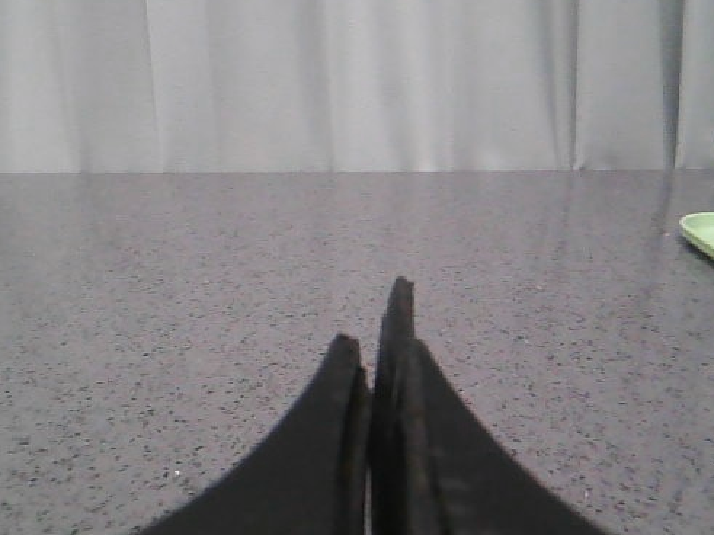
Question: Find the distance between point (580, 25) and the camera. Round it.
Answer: approximately 0.69 metres

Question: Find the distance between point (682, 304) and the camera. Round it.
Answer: approximately 0.42 metres

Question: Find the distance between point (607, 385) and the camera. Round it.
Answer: approximately 0.34 metres

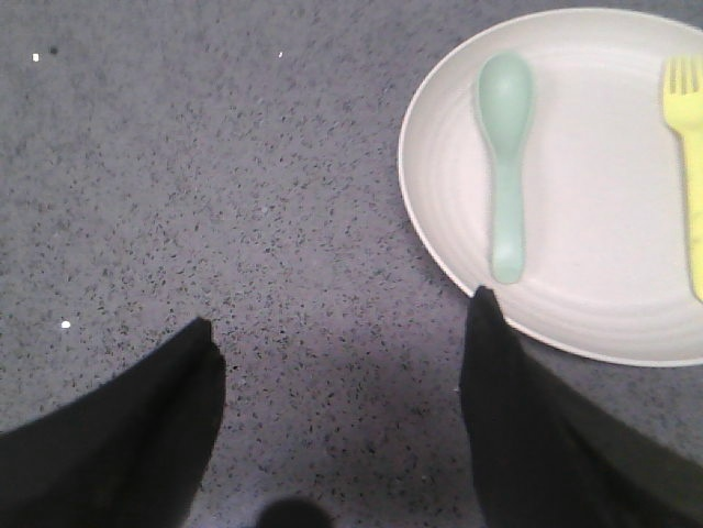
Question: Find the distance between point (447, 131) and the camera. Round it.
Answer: approximately 0.34 metres

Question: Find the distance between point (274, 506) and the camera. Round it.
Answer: approximately 0.26 metres

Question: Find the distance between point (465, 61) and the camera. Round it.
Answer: approximately 0.34 metres

